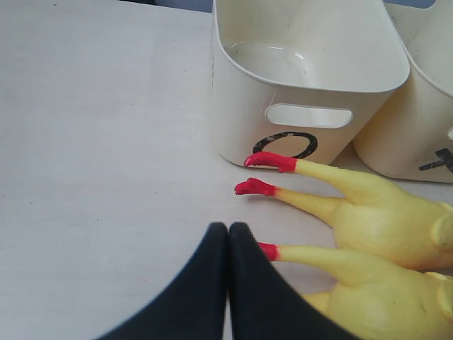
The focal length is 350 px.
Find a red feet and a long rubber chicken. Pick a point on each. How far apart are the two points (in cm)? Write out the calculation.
Red feet: at (285, 164), depth ≈ 31.9 cm
Long rubber chicken: at (379, 219), depth ≈ 29.3 cm
Gap in the image plane ≈ 8.6 cm
Depth gap = 31.9 − 29.3 = 2.6 cm
Total distance = √(gap in the image plane² + depth gap²) = √(8.6² + 2.6²) = 9.0 cm
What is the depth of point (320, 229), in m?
0.37
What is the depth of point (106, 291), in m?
0.30
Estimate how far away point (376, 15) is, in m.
0.38
